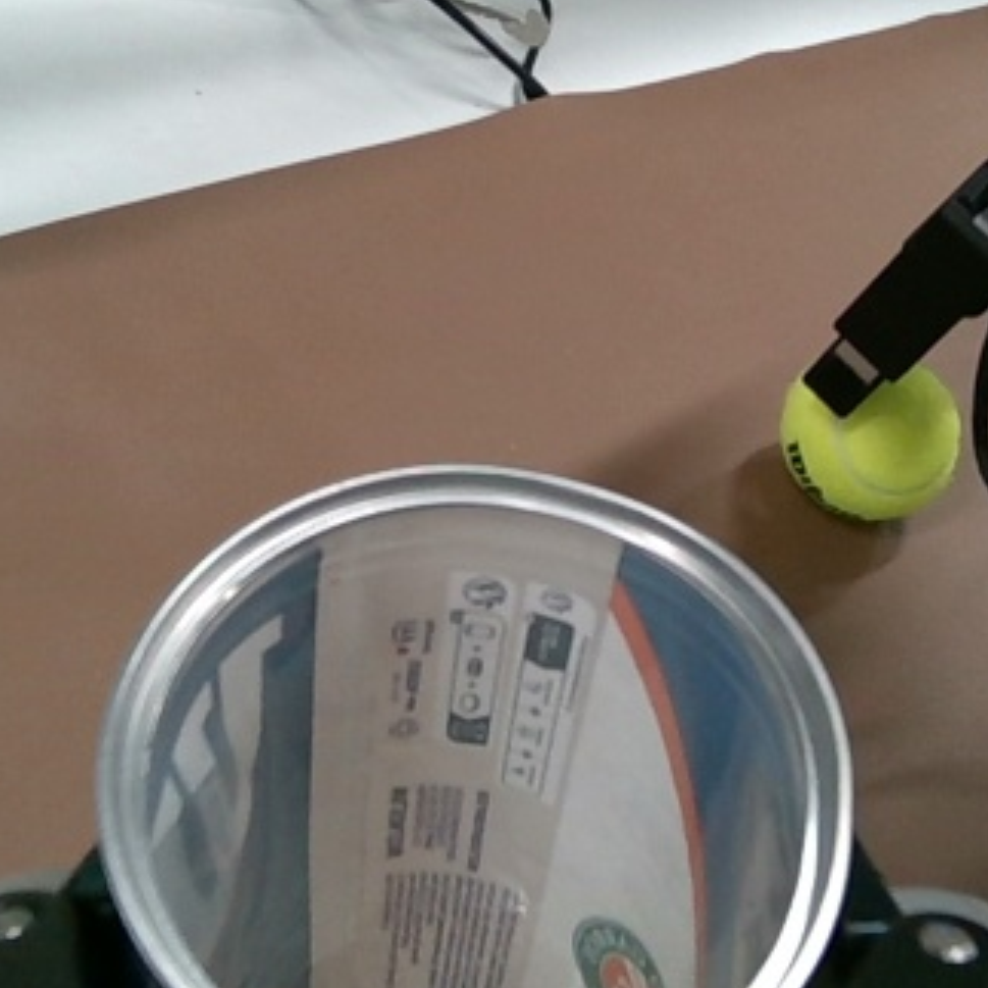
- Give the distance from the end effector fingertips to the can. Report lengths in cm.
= 1.3
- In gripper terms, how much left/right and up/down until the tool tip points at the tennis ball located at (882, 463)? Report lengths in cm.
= right 12.6 / up 1.5
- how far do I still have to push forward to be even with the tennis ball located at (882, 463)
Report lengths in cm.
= 27.7
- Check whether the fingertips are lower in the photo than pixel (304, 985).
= no
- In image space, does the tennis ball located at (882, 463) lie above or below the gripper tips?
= above
